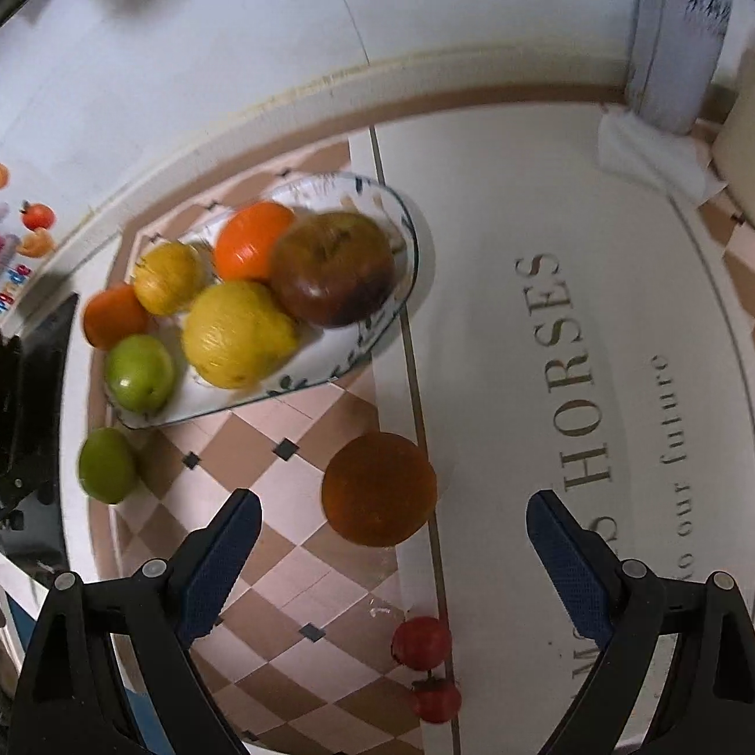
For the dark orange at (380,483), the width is 53 millimetres.
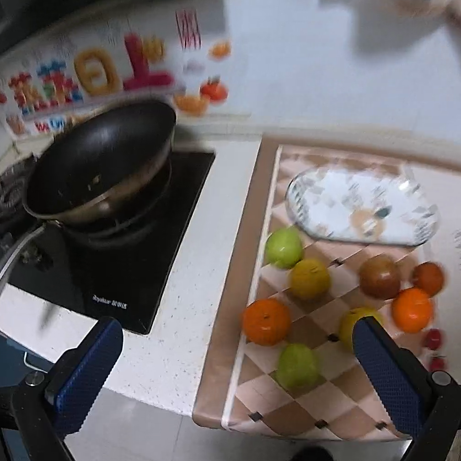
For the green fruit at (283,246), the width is 56 millimetres.
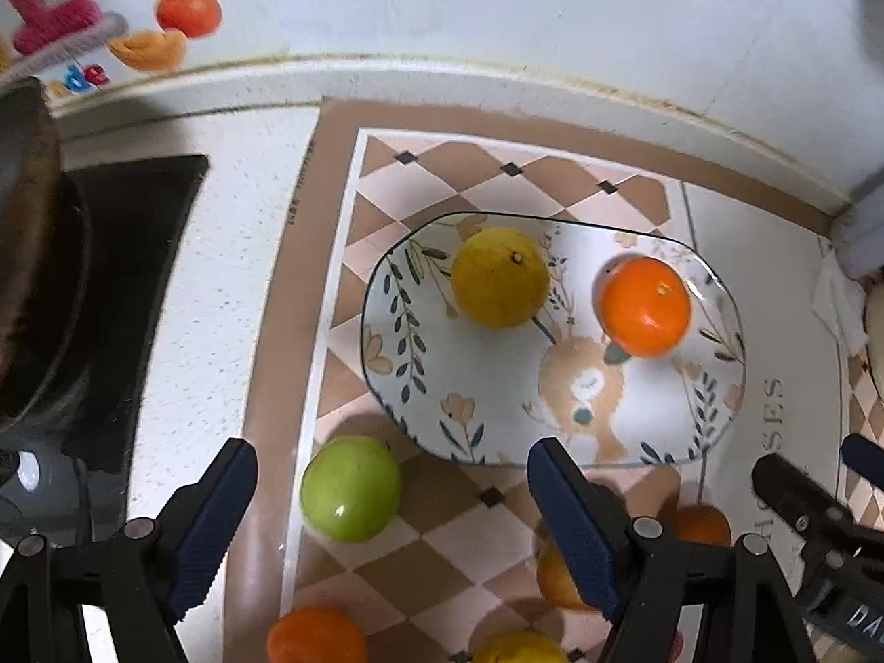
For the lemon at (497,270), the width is 56 millimetres.
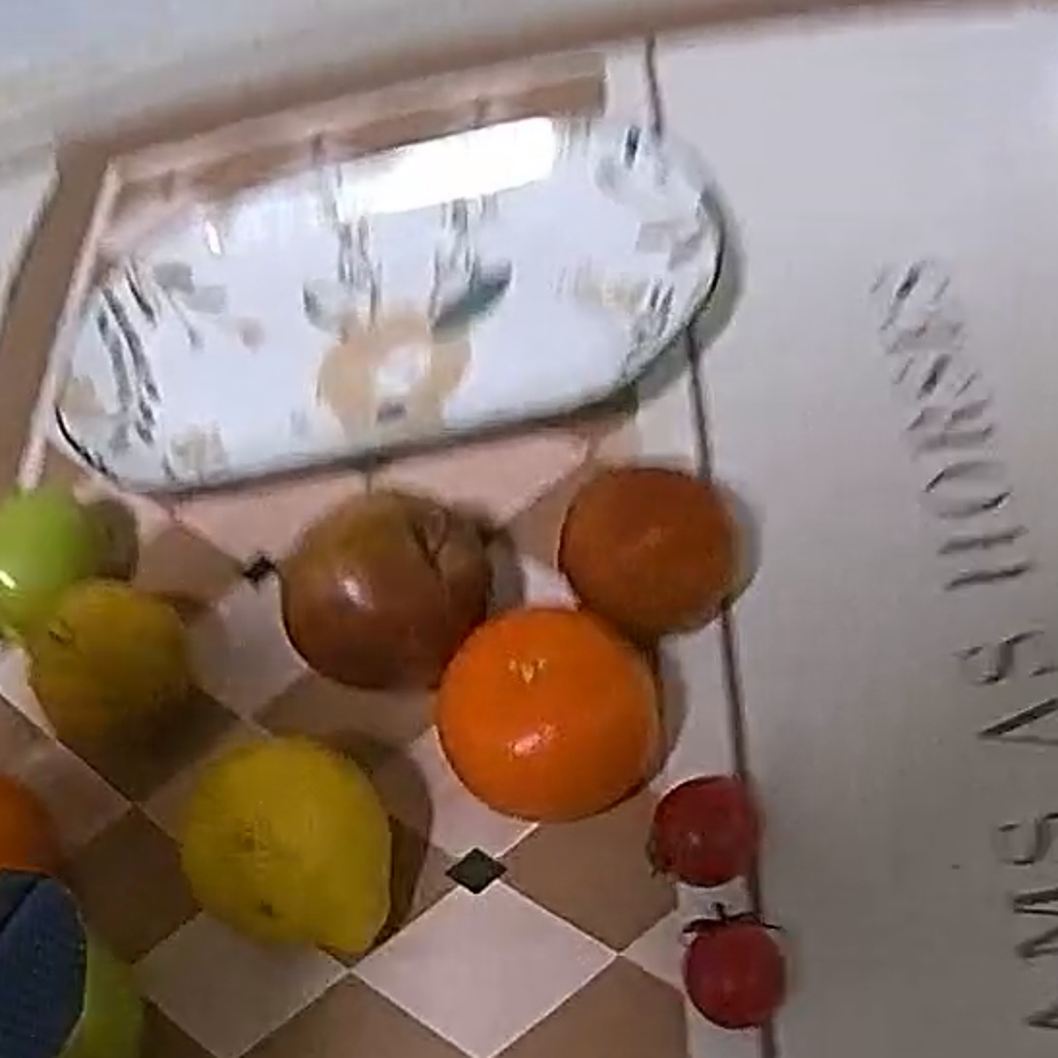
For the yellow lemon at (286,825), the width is 61 millimetres.
